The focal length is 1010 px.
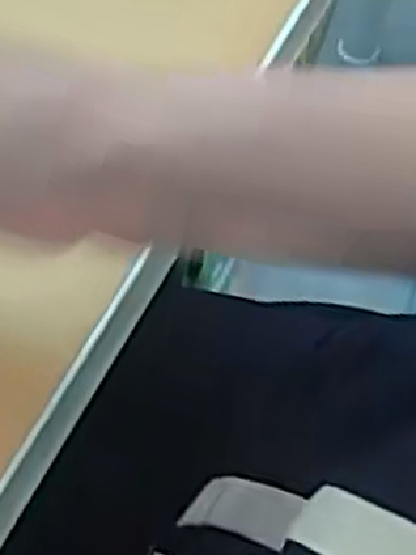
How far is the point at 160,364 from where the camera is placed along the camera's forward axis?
487mm

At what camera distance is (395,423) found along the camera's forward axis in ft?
1.567

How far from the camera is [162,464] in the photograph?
49.3 centimetres

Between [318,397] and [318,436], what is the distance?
0.018 m

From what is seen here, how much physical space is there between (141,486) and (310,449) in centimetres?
8.0

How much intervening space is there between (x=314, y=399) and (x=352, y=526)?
0.143 metres

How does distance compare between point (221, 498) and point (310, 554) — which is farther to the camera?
point (221, 498)

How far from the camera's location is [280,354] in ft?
1.571

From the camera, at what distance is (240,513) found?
0.428 m

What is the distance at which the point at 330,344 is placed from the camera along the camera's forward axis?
0.475m

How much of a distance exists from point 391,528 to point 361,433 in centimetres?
15.1

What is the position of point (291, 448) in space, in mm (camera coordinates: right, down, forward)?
(37, 77, 488)

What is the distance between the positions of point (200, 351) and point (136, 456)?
0.059 meters

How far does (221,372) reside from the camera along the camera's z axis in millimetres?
485

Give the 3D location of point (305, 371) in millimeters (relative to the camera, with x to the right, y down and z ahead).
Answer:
(44, 41, 480)

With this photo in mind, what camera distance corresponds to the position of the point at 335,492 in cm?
35.9

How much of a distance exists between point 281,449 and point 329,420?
26mm

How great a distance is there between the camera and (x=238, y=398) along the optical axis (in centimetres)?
48.7

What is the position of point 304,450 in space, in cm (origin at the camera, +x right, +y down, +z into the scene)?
(4.3, 7.8, 48.8)
